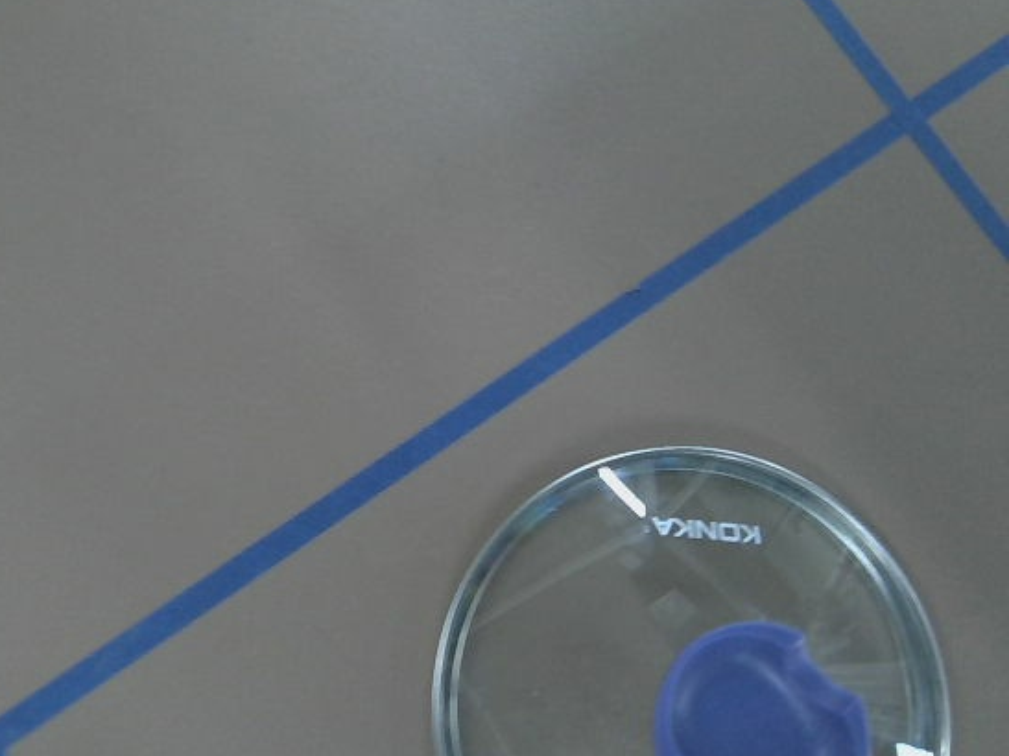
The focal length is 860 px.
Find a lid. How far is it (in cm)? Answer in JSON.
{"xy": [629, 705], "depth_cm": 29.8}
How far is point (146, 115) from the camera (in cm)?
31.8
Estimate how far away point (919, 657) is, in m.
0.307
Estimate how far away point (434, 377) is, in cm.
31.0
